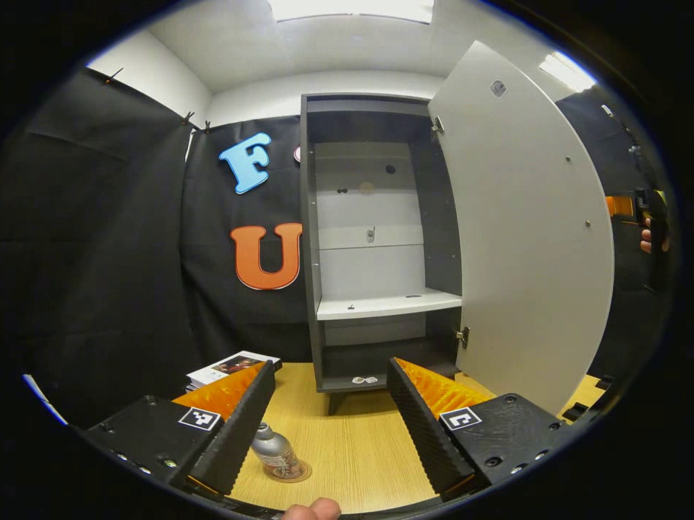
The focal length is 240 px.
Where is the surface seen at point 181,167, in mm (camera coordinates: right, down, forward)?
(-751, -488, 774)

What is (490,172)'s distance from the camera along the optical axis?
324 millimetres

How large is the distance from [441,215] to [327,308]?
39.3 centimetres

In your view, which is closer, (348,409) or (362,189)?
(348,409)

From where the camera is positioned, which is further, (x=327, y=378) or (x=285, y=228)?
(x=285, y=228)

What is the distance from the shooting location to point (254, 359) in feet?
1.958

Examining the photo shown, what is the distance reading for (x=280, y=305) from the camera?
0.832m

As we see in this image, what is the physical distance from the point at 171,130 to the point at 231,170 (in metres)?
0.430

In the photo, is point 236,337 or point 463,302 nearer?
point 463,302

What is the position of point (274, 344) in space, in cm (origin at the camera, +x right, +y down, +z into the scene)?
(-28.4, 38.2, 82.4)

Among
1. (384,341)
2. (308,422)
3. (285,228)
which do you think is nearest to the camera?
(308,422)

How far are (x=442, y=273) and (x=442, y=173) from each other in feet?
0.980

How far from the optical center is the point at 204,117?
35.85 inches

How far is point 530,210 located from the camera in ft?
0.810

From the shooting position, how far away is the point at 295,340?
2.716 ft

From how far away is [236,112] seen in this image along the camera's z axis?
946 mm

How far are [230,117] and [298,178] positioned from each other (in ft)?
2.231

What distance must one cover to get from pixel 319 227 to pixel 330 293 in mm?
235

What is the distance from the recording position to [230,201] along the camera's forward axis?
864mm

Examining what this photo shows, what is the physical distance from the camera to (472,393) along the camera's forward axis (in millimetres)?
86

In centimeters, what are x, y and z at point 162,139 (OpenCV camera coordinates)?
(-81.0, -61.6, 63.7)

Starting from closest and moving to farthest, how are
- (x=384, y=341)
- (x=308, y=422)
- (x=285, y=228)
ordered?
(x=308, y=422) < (x=384, y=341) < (x=285, y=228)

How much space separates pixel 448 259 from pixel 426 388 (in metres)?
0.504
